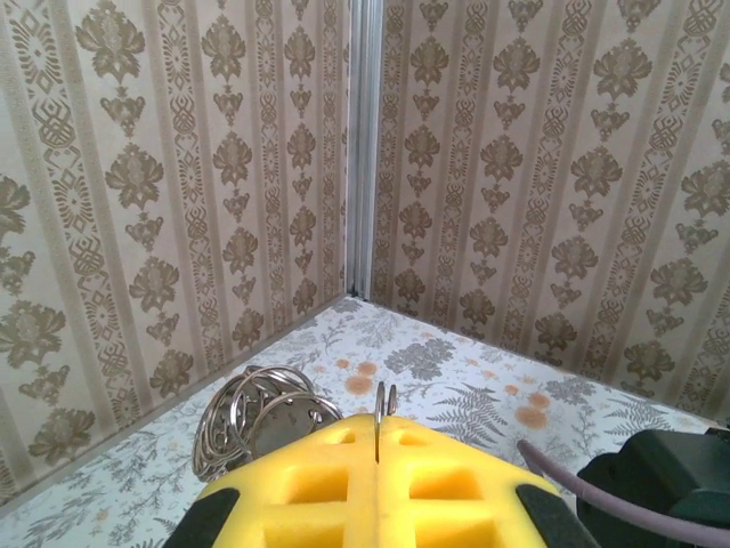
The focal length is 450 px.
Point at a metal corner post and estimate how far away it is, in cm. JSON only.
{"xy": [366, 46], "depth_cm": 74.1}
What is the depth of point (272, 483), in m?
0.07
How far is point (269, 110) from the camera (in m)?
0.64
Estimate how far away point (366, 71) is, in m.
0.76
